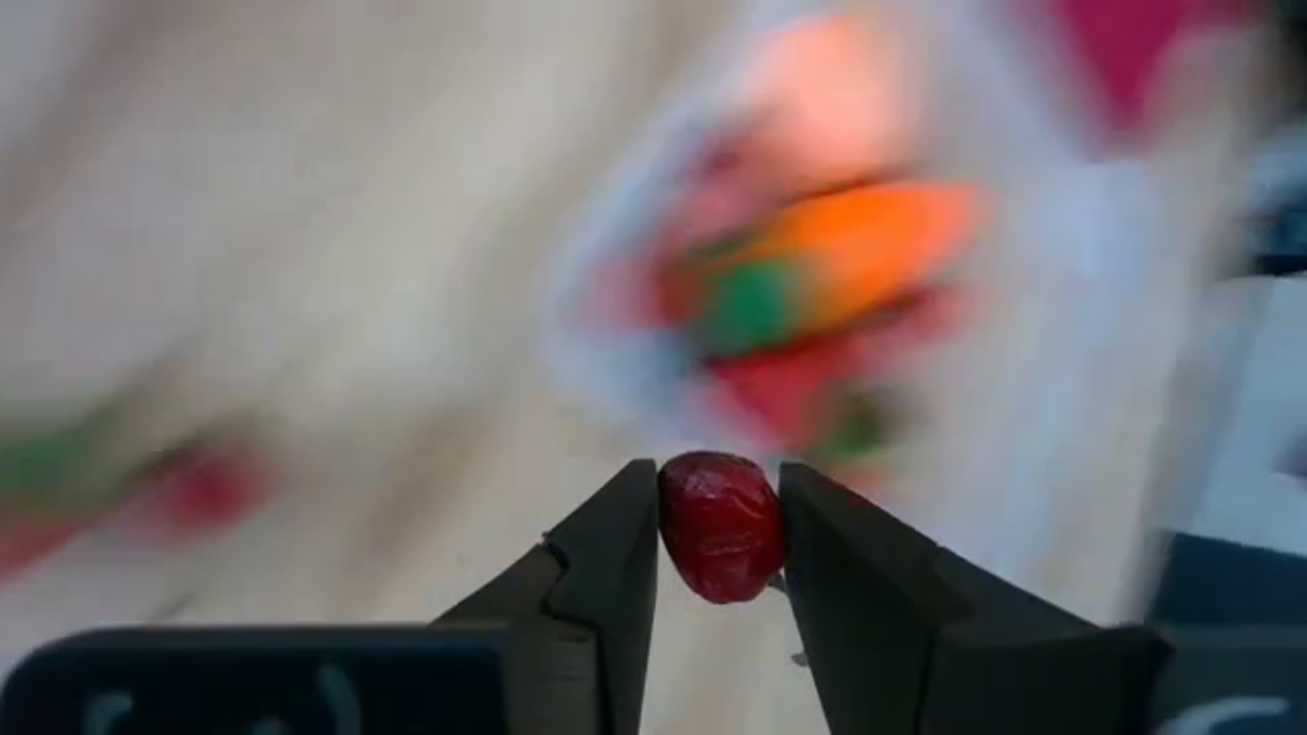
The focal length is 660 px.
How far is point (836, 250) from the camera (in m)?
0.229
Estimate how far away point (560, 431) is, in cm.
21.2
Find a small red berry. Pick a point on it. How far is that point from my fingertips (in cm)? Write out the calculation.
Where the fingertips would meet: pixel (720, 489), depth ≈ 11.0 cm
Small red berry: pixel (719, 525), depth ≈ 9.9 cm
Ahead = object depth − fingertip depth = 9.9 − 11.0 = -1.1 cm
Right of the fingertips ≈ -0.1 cm
Down from the fingertips ≈ 0.4 cm
Distance = √(ahead² + right² + down²) = √((-1.1)² + (-0.1)² + 0.4²) = 1.2 cm
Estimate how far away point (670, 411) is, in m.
0.231
